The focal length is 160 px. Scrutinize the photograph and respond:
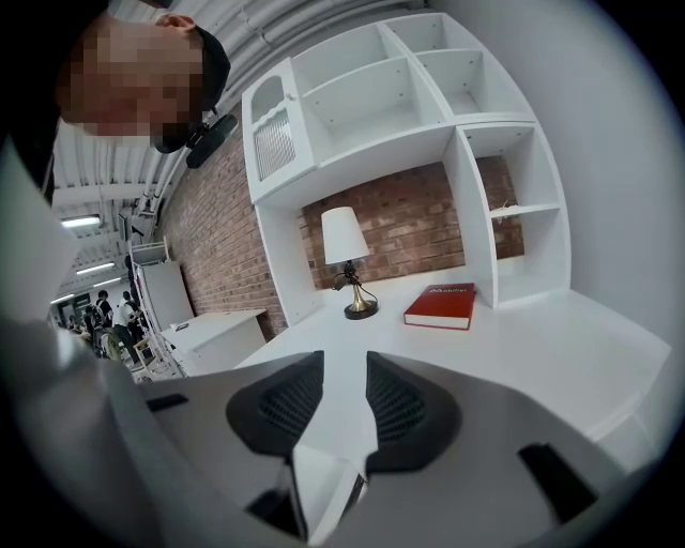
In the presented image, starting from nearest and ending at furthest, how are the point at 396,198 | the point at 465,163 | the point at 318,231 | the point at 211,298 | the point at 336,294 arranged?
the point at 465,163
the point at 396,198
the point at 336,294
the point at 318,231
the point at 211,298

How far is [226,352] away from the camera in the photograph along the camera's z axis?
78.9 cm

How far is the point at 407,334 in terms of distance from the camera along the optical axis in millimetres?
388

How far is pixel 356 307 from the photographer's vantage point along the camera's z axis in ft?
1.900

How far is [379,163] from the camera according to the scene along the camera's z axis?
1.619 ft

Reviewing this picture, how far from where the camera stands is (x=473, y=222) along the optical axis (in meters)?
0.404

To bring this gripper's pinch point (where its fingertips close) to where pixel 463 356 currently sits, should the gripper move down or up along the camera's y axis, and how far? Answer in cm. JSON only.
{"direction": "down", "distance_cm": 11.5}

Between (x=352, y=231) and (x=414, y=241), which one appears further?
(x=414, y=241)

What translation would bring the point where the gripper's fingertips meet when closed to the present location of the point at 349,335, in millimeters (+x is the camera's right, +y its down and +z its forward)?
(22, 143, 356)

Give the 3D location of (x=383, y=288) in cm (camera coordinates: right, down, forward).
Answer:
(17.0, 8.2, 68.7)

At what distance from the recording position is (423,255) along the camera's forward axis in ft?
2.224

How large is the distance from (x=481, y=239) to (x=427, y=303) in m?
0.246

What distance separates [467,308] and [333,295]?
0.565m

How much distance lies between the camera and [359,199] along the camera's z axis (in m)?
0.731

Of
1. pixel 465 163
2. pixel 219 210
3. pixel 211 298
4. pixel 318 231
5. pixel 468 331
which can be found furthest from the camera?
pixel 211 298

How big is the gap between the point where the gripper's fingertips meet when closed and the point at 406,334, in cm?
34.8

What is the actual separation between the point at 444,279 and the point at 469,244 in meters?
0.168

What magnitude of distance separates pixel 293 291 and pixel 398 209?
1.924ft

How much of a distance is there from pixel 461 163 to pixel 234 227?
4.591ft

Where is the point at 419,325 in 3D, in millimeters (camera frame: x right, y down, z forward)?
(203, 154, 407)

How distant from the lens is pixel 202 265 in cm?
143.7

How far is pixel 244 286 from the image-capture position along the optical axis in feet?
3.869

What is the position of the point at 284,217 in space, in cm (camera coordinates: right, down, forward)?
(-27.8, -23.9, 70.4)

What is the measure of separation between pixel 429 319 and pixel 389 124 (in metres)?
0.775

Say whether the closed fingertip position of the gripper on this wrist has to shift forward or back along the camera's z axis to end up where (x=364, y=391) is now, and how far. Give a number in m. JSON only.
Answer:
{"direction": "forward", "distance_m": 0.141}

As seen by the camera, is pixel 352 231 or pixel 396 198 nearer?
pixel 352 231

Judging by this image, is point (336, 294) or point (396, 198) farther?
point (336, 294)
